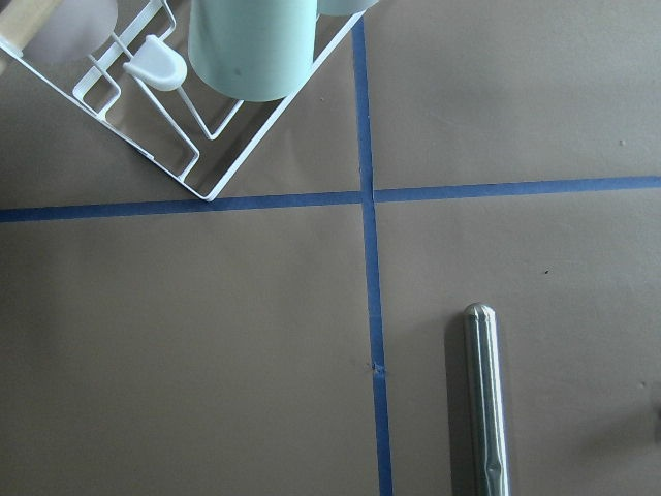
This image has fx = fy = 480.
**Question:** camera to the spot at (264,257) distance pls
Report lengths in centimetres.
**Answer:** 37.0 centimetres

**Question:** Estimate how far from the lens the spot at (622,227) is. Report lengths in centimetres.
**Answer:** 37.9 centimetres

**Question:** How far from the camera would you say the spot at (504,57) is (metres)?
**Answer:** 0.383 metres

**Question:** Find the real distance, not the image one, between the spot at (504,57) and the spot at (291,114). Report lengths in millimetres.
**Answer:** 176 millimetres

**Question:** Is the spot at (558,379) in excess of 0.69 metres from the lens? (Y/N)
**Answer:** N

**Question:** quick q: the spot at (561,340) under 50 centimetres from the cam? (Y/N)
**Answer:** Y

